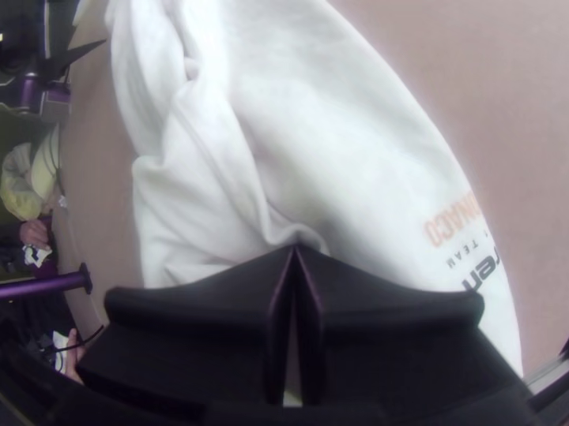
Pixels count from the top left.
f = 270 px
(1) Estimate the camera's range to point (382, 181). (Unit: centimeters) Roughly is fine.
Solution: 10
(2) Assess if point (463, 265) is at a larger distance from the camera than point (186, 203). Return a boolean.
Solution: false
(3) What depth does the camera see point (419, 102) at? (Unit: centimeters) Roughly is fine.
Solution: 10
